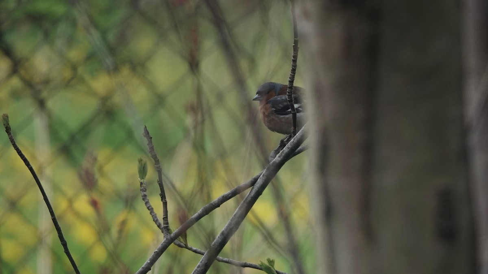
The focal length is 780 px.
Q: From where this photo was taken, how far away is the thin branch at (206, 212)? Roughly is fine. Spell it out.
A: One thousand seventy-nine millimetres
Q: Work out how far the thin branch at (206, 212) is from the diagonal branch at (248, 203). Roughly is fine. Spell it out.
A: Sixty-seven millimetres
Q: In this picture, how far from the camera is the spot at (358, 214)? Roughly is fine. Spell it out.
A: Eight hundred sixteen millimetres
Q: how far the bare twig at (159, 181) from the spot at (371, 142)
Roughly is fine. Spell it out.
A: Three hundred sixty-nine millimetres
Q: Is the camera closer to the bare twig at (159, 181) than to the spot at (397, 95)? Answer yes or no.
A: No
